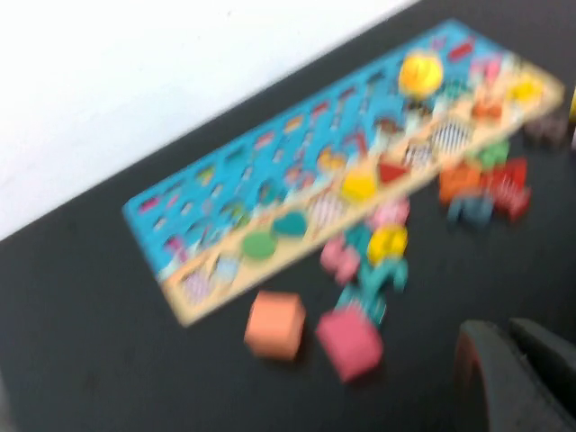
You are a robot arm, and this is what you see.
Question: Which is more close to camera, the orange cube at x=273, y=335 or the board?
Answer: The orange cube.

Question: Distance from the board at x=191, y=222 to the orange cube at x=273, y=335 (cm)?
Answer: About 18.6 centimeters.

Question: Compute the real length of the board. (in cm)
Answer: About 46.1 centimeters.

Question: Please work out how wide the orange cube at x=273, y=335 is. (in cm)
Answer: About 4.5 centimeters.

